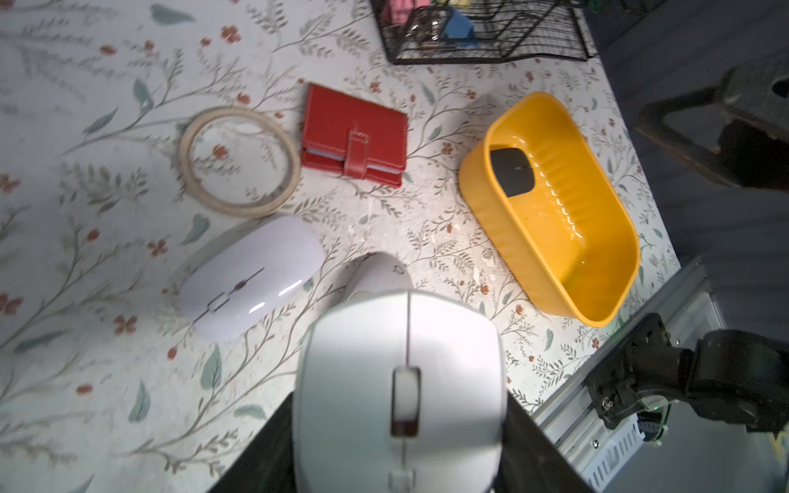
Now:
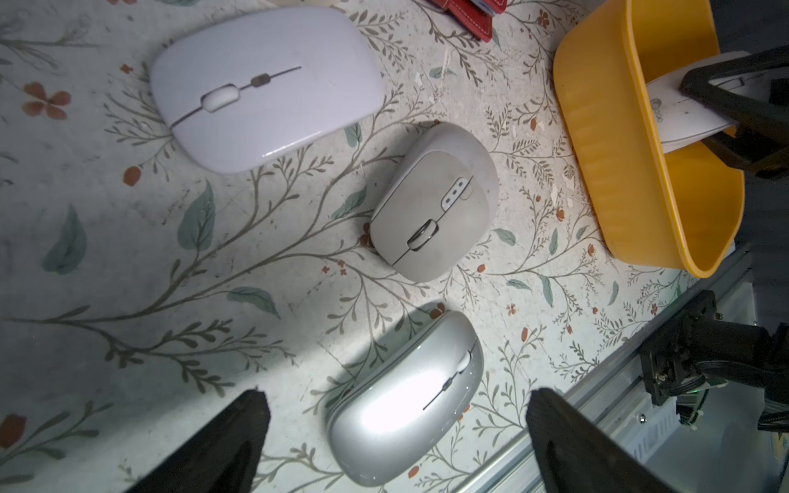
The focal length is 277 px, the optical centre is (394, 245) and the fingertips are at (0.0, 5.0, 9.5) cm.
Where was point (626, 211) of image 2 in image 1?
[533, 281]
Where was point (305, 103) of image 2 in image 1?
[269, 287]
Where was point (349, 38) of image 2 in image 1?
[295, 233]
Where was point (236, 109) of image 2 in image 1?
[228, 305]
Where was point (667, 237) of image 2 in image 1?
[562, 302]
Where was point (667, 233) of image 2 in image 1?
[561, 299]
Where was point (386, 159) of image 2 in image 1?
[333, 292]
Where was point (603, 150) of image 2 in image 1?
[505, 240]
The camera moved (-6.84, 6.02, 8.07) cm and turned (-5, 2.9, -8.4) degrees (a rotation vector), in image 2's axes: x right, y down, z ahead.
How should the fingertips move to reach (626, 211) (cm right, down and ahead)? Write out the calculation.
Same point in image 1: (533, 281)
Lens distortion: small
Corrected for the turn = (533, 281) rotated by (5, -2.9, 8.4) degrees = (510, 274)
Disparity in x = 510 - 626 = -116 px
Pixels from centre = 510 - 394 = 116 px
Depth = (focal length · move right - pixels from centre · move ahead) / disparity = (277 · (-6.84) - 116 · 8.07) / (-116) = (-1894.68 - 936.12) / (-116) = -2830.8 / (-116) = 24.4 cm
Right of the camera ≈ 20.5 cm
Down from the camera ≈ -2.8 cm
Offset = (right, down, depth) - fingertips = (20.5, -2.8, 24.4) - (0.0, 5.0, 9.5) = (20.5, -7.8, 14.9) cm
If I closed now, would that point be between the fingertips? no
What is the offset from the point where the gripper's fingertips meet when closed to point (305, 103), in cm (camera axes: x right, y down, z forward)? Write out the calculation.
Same point in image 1: (269, 287)
Lens distortion: small, but non-square pixels can throw off triangulation
Depth ≈ 13.2 cm
Right of the camera ≈ -4.2 cm
Down from the camera ≈ -6.4 cm
Offset = (right, down, depth) - fingertips = (-4.2, -6.4, 13.2) - (0.0, 5.0, 9.5) = (-4.2, -11.4, 3.7) cm
If I closed now, would that point be between the fingertips? no
